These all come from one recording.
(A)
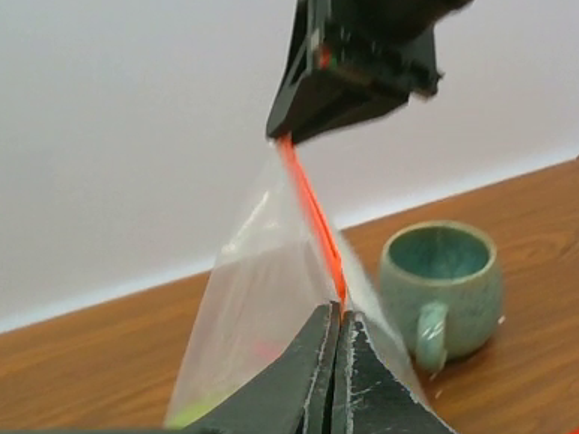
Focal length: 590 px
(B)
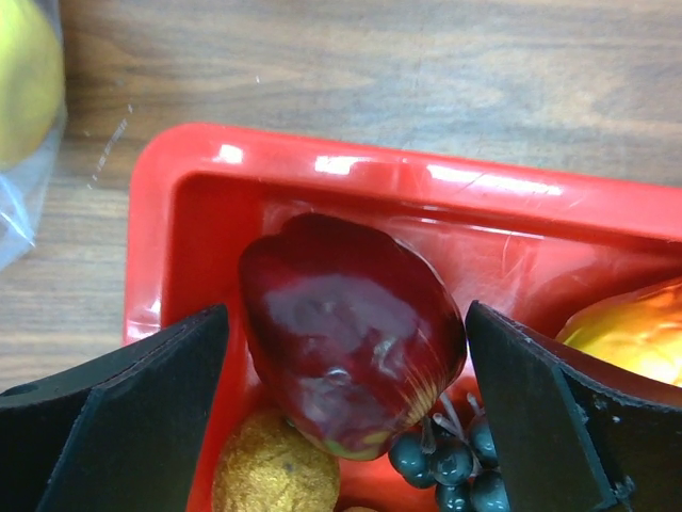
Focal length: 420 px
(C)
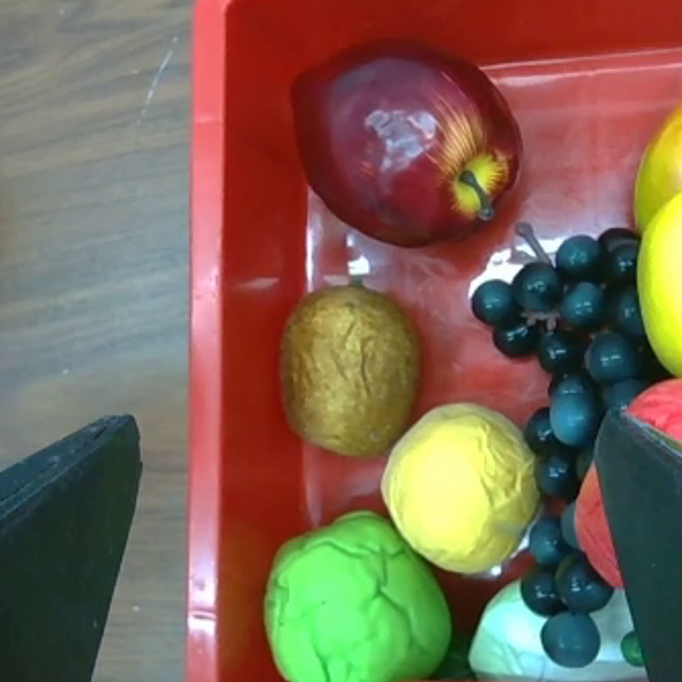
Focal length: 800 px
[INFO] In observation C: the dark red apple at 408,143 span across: 3 in.
